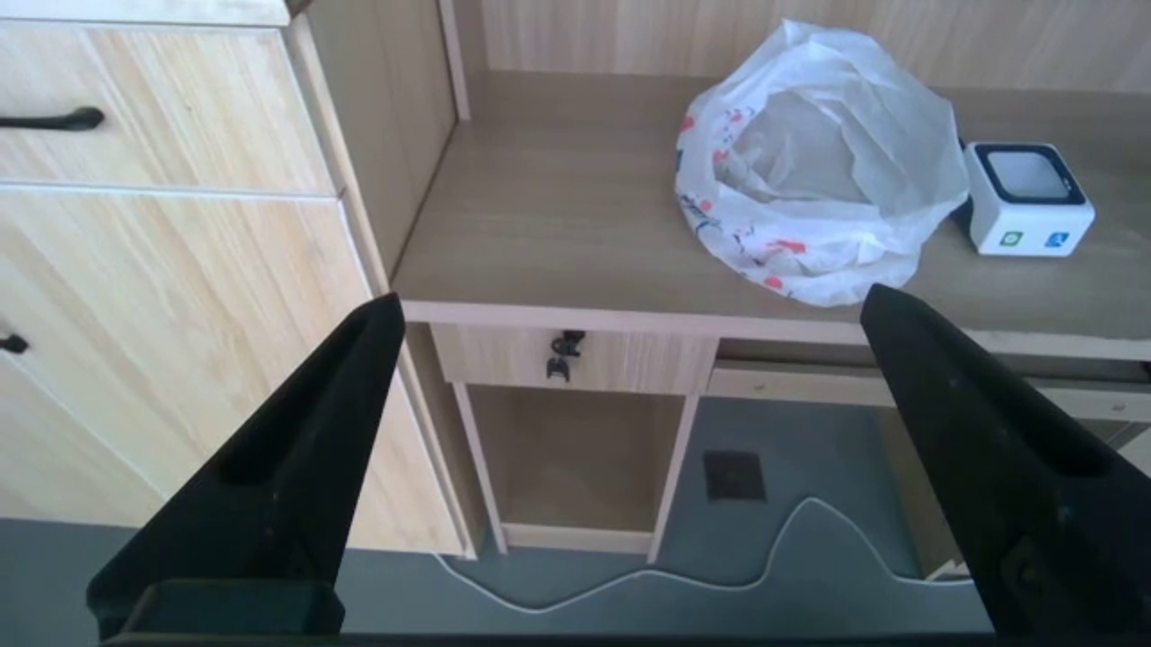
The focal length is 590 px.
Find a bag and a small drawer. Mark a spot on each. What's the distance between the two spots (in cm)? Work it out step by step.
Bag: at (820, 173), depth ≈ 67.1 cm
Small drawer: at (630, 362), depth ≈ 61.5 cm
Difference across the image ≈ 31.0 cm
Depth difference = 67.1 - 61.5 = 5.6 cm
Distance = √(difference across the image² + depth difference²) = √(31.0² + 5.6²) = 31.5 cm
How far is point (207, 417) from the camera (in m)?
0.723
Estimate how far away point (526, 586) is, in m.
1.038
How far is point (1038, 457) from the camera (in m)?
0.083
